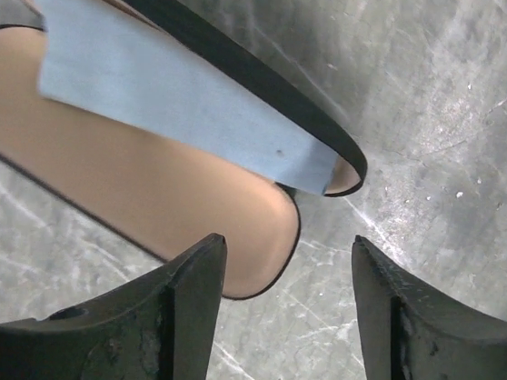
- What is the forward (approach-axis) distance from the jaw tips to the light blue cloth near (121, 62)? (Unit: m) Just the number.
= 0.076
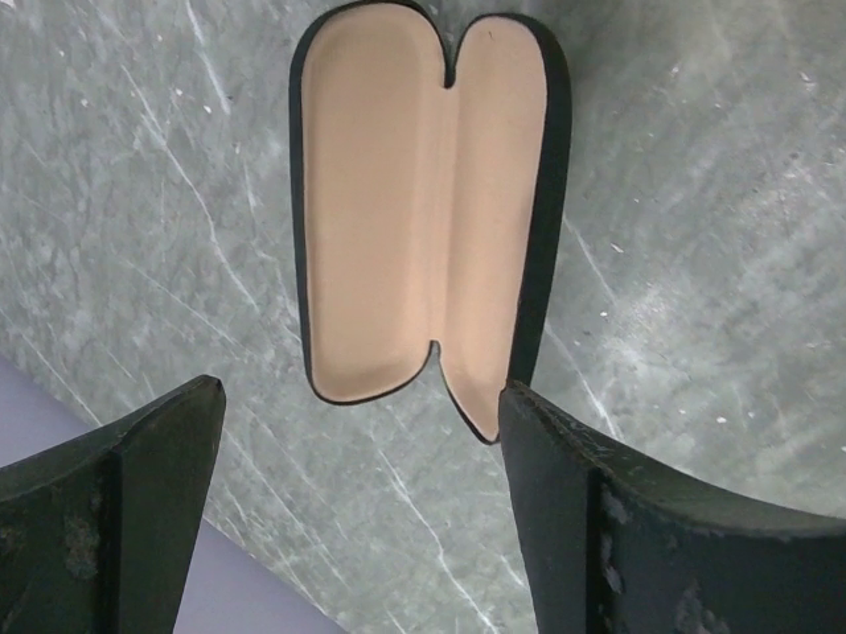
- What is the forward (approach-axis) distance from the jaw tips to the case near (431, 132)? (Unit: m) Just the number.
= 0.112
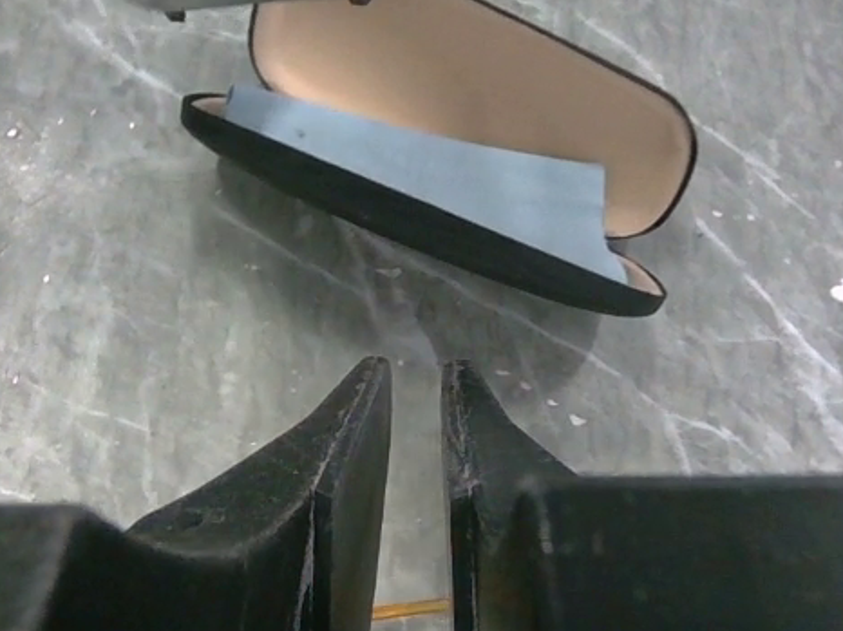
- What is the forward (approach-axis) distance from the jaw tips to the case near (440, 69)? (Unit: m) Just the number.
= 0.151
